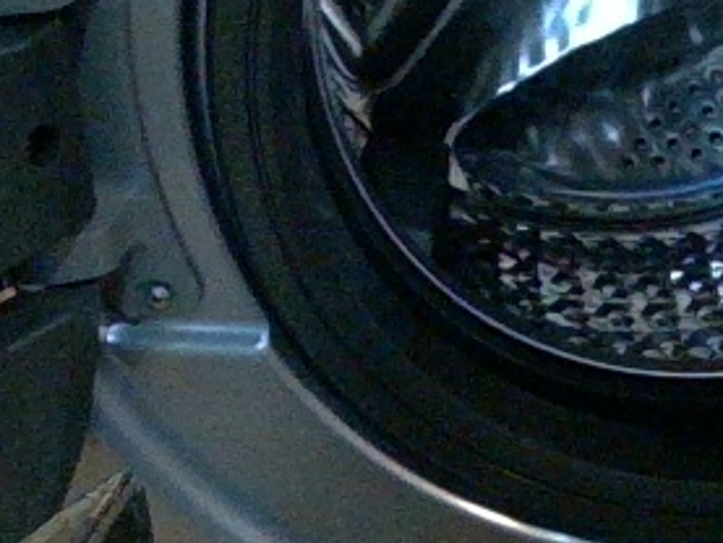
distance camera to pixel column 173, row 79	12.7 inches
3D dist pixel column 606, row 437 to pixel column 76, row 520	14.0 inches
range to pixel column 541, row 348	17.7 inches
